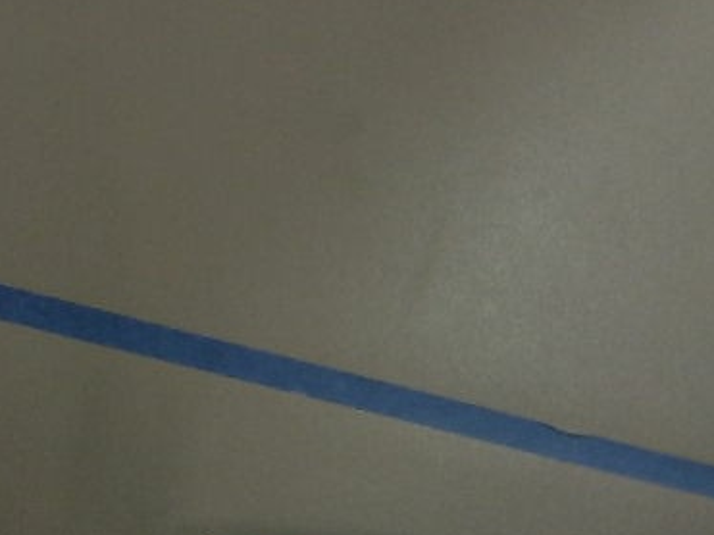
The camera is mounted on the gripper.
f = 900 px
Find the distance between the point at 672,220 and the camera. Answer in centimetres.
The camera is 31.5 centimetres from the point at 672,220.

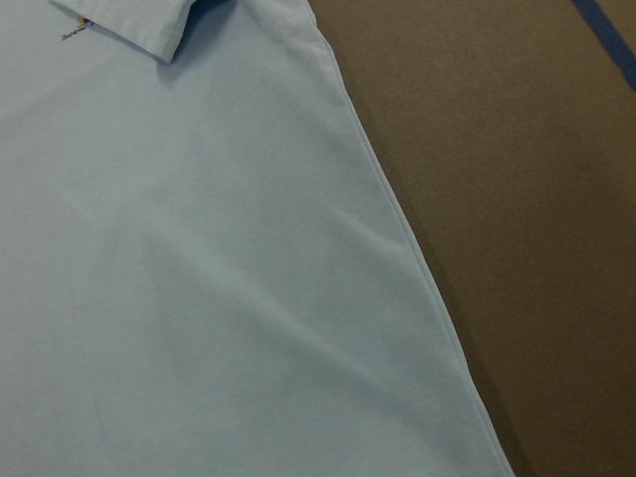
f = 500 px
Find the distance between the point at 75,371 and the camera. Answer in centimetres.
The camera is 28.4 centimetres from the point at 75,371.

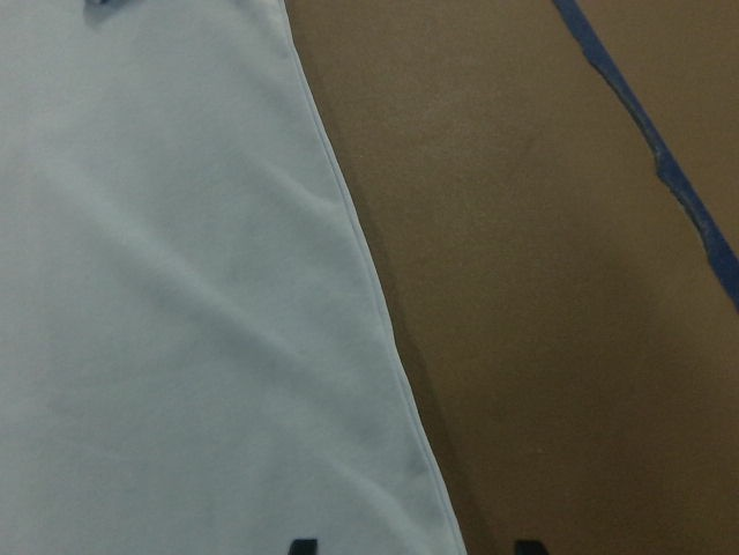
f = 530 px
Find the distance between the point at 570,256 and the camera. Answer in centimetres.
The camera is 20.6 centimetres from the point at 570,256.

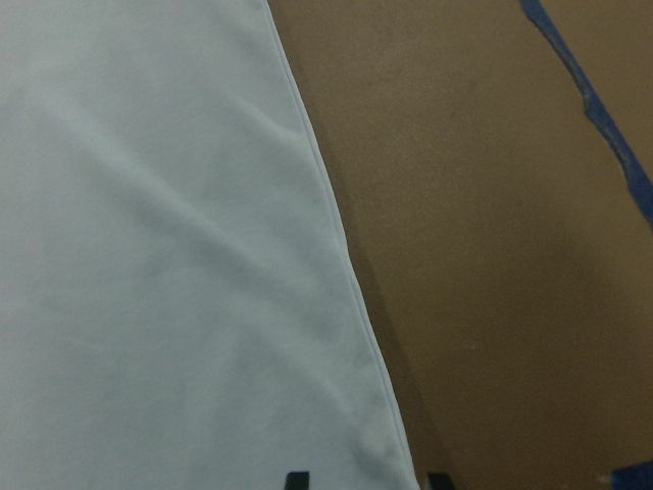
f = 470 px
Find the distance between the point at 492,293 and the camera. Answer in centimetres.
The camera is 18.7 centimetres from the point at 492,293.

